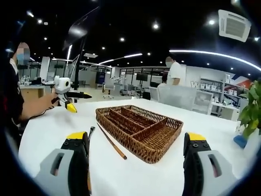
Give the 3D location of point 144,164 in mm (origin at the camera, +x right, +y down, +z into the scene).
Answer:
(26, 185, 172)

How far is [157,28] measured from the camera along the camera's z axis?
7.314ft

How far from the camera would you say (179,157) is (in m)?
0.19

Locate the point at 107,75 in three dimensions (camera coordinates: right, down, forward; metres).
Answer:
(-1.784, -1.328, 5.407)

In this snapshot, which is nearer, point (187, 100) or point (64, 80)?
point (64, 80)

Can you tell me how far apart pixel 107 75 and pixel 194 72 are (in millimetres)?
5331

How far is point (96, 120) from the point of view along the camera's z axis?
0.38m

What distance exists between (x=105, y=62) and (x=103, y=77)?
1.09 meters

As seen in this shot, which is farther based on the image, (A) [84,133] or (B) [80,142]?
(A) [84,133]

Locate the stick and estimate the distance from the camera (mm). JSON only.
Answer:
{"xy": [111, 142], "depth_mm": 244}

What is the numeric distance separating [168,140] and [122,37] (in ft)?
12.91

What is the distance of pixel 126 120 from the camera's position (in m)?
0.35

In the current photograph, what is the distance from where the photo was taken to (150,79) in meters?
5.65

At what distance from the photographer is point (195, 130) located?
362mm

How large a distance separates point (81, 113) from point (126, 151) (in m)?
0.36

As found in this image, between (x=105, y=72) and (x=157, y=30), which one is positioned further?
(x=105, y=72)

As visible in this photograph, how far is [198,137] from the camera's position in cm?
7.4

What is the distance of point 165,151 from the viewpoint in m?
0.20
